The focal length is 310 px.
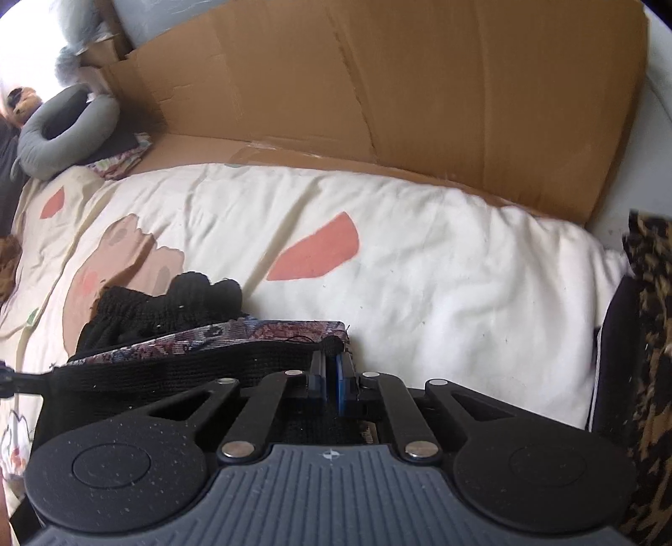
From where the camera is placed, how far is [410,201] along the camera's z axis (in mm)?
255

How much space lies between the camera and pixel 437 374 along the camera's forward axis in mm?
176

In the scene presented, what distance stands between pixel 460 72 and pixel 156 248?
33.1 cm

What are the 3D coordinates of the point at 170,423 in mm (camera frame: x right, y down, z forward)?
(-38, 32, 62)

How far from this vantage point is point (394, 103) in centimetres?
24.1

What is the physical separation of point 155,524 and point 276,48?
36.1 cm

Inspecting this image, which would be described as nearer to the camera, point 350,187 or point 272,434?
point 272,434

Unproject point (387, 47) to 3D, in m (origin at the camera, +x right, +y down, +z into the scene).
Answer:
(0.043, -0.183, 0.190)

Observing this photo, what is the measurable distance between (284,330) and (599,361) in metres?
0.186

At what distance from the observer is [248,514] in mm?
40

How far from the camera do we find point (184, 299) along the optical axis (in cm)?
19.3

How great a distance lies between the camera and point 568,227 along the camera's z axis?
0.667 ft

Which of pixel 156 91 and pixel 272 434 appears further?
pixel 156 91

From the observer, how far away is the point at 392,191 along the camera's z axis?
267mm

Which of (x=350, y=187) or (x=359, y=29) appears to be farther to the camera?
(x=350, y=187)

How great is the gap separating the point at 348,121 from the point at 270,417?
11.88 inches

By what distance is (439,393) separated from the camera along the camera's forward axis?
0.081m

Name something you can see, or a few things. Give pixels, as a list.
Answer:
- grey neck pillow (63, 130)
